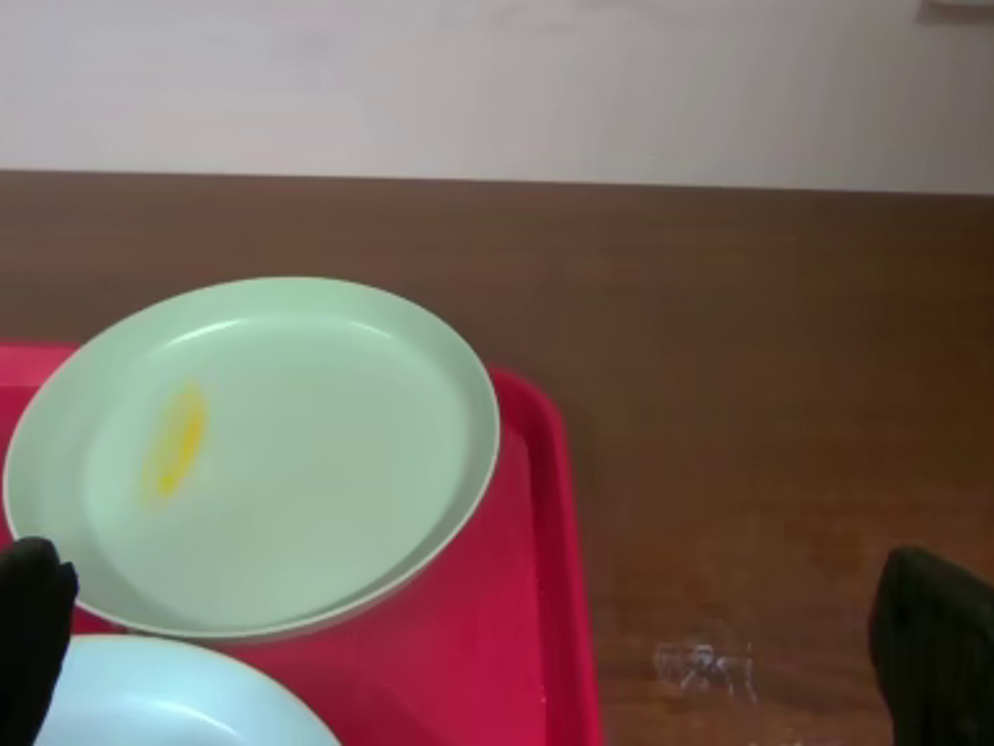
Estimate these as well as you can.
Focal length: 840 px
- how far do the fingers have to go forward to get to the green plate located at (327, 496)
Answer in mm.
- 190 millimetres
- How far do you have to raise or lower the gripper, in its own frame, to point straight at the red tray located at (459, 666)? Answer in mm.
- 156 millimetres down
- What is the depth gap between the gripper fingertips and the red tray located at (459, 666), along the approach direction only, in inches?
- 4.8 inches
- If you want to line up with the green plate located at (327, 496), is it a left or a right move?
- left
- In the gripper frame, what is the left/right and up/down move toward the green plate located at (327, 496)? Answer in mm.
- 55 millimetres left / 143 millimetres down
